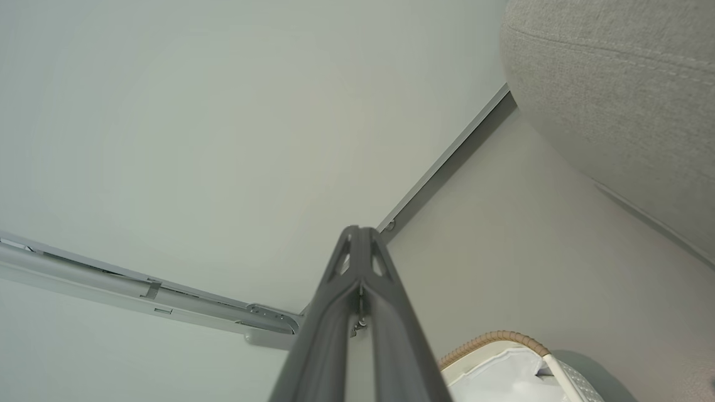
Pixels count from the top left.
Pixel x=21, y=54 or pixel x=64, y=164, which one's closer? pixel x=21, y=54
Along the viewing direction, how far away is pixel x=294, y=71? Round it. approx. 21in
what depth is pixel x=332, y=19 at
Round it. approx. 20in
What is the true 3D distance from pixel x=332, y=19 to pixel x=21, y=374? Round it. approx. 30in
